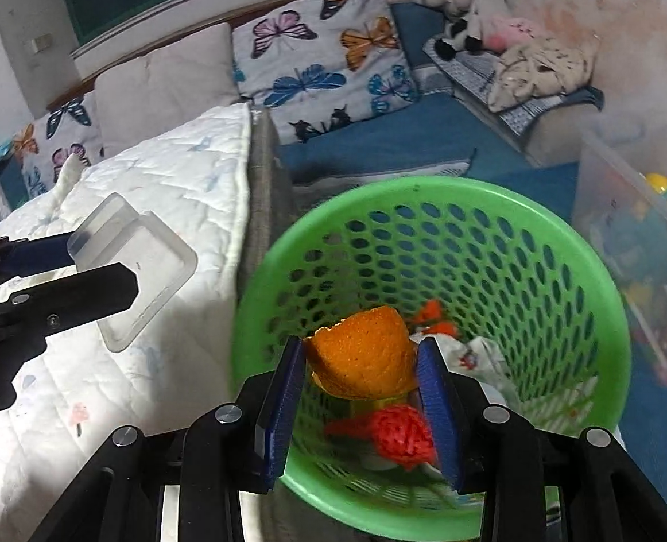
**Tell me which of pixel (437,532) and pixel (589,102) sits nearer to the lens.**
Pixel (437,532)

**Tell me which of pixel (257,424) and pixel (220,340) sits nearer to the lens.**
Pixel (257,424)

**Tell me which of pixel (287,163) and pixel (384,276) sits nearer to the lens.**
Pixel (384,276)

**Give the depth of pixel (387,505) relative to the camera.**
6.2 in

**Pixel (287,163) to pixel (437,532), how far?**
39.1 in

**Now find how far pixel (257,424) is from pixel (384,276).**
11.3 in

